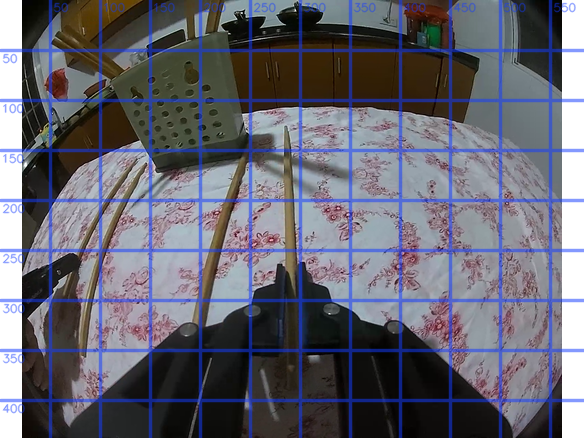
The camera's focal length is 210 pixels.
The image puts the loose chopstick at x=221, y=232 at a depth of 6.2 inches.
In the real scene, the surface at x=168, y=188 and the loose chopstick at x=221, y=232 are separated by 4.2 inches, point to point.
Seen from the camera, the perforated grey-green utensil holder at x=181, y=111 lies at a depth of 6.8 inches.
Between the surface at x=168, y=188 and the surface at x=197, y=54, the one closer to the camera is the surface at x=197, y=54.
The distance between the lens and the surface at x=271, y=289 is 3.7 inches.
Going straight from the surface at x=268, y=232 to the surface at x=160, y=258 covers 3.7 inches.
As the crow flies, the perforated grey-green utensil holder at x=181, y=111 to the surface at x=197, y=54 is 2.6 inches.
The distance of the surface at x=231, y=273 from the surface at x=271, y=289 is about 2.0 inches.
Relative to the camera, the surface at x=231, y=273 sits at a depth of 5.3 inches.
